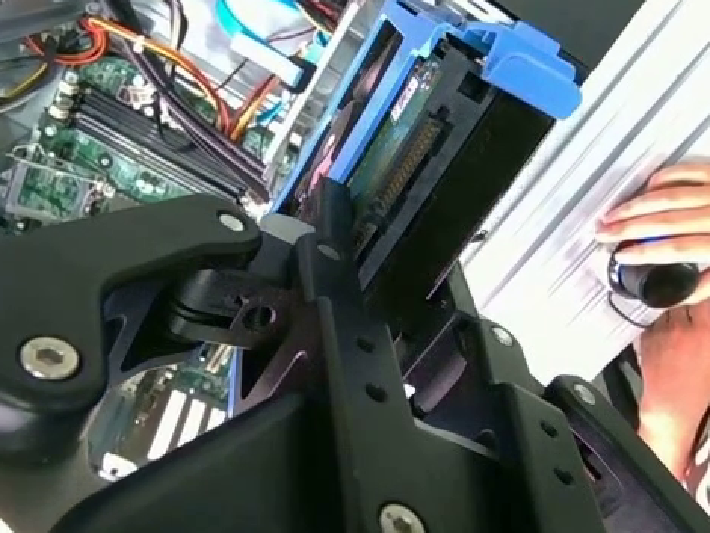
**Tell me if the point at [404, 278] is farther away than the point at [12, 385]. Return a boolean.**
true

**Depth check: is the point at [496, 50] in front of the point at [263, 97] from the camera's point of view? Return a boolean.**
true

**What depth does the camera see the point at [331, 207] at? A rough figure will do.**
approximately 6 inches

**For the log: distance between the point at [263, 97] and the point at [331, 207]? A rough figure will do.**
approximately 10 inches

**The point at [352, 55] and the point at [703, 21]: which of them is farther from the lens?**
the point at [703, 21]

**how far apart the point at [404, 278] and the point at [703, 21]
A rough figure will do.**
approximately 16 inches

